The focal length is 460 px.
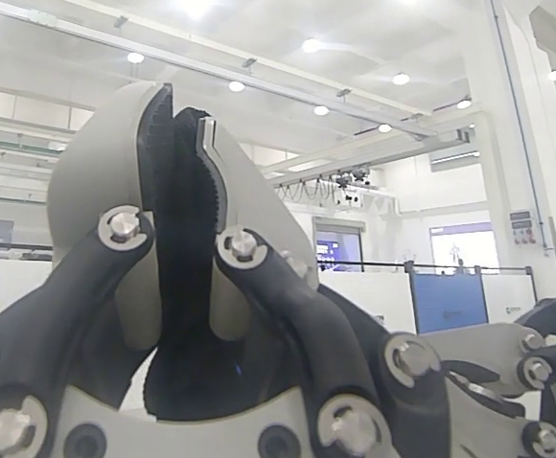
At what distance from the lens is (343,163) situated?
330.95 inches

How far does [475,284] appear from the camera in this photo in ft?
20.284

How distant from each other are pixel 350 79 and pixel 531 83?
244.5 centimetres

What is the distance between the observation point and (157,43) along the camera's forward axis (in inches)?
192.06

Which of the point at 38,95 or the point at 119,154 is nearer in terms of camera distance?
the point at 119,154

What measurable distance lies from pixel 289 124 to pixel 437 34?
2.678m

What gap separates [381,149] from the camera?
8.192 m

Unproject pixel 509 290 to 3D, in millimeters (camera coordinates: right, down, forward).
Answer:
(2930, 749, 6713)

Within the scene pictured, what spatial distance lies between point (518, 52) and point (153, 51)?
4871 millimetres

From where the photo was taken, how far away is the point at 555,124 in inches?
271.32

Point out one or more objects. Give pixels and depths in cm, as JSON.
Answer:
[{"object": "lock", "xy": [180, 240], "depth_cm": 11.2}]

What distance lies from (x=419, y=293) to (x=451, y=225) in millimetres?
3199

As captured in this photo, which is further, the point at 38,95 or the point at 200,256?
the point at 38,95

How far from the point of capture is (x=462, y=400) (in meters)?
0.149

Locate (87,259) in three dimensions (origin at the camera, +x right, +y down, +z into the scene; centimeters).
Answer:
(-3.7, 0.7, 8.8)

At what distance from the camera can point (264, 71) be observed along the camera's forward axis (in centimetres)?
641.5

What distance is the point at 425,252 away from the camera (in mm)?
8425
